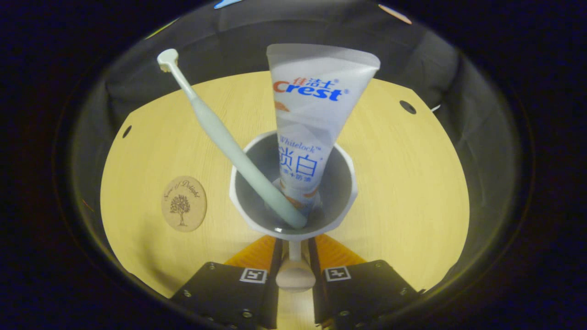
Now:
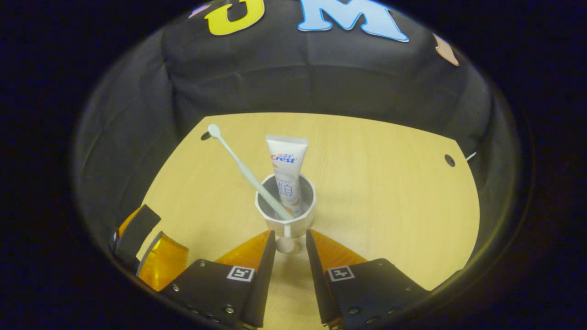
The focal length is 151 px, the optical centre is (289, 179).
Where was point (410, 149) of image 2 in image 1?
[382, 90]
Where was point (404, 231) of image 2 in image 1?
[413, 189]
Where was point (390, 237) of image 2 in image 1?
[398, 201]
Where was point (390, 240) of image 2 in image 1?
[400, 206]
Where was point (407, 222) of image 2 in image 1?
[413, 176]
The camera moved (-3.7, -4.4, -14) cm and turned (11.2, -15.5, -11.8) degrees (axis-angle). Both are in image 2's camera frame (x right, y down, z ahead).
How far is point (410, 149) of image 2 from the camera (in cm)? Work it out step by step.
Same point in image 1: (382, 90)
Lens distortion: too large to triangulate
Depth by eye ≈ 38.3 cm
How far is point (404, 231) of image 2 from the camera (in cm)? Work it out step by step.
Same point in image 1: (413, 189)
Lens distortion: too large to triangulate
Depth by eye ≈ 25.5 cm
